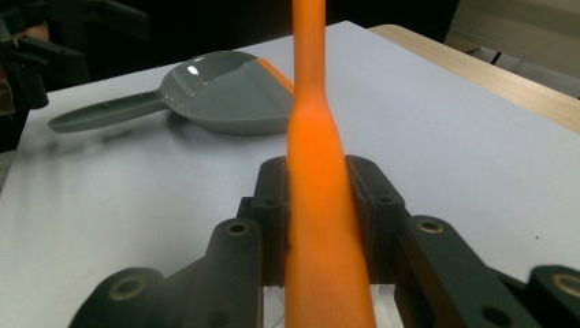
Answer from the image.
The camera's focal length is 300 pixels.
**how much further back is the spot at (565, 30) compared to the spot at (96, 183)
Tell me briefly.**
79.8 cm farther.

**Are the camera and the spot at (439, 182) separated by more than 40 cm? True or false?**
false

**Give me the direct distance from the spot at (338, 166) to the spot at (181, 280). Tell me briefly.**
Around 5.5 cm, point to point.

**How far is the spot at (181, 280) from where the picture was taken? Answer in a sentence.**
Its depth is about 6.6 cm.

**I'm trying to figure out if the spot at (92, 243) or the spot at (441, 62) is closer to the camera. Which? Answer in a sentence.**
The spot at (92, 243) is closer.

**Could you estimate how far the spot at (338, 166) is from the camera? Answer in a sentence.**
That's 9.5 cm.

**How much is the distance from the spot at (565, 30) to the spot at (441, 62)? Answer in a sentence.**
They're about 105.5 cm apart.

